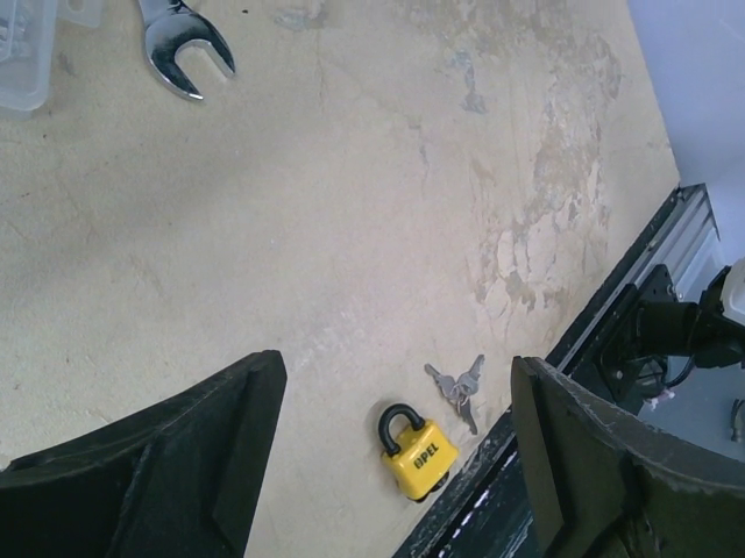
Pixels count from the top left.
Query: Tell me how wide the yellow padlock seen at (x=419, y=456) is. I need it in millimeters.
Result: 44 mm
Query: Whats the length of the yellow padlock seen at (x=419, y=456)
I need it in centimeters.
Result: 6.8 cm
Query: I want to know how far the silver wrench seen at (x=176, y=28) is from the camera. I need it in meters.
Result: 0.280 m
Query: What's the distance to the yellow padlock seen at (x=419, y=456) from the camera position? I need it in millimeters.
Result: 356 mm
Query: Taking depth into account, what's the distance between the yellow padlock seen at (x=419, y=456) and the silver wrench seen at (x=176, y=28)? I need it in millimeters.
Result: 309 mm
